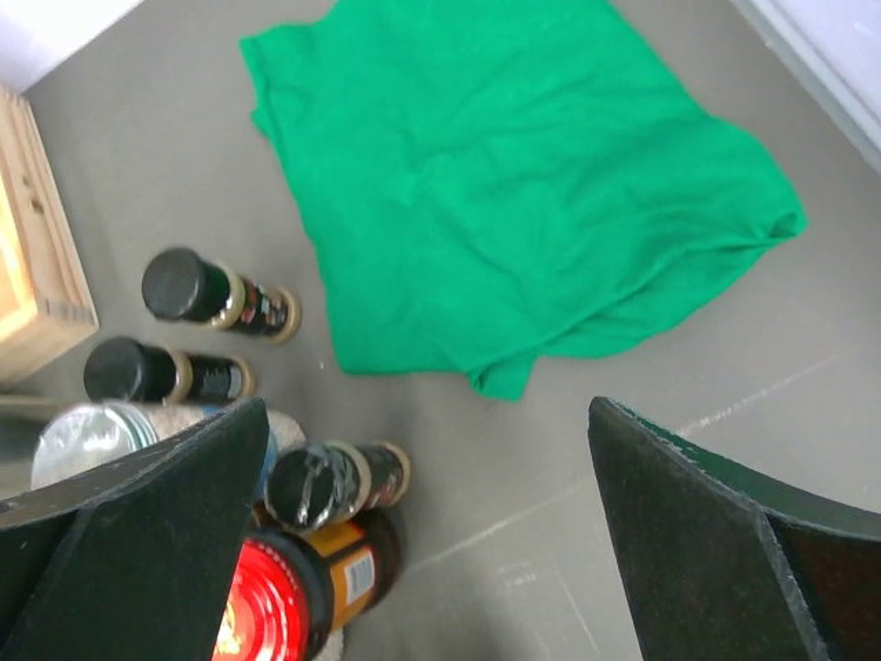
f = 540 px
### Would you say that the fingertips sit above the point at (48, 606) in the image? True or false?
True.

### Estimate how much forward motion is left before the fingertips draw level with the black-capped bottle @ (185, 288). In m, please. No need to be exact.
Something like 0.12 m.

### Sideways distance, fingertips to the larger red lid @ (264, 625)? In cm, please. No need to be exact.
Estimate: 7 cm left.

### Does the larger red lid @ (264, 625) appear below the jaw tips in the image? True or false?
True.

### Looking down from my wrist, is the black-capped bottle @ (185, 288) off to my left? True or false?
True

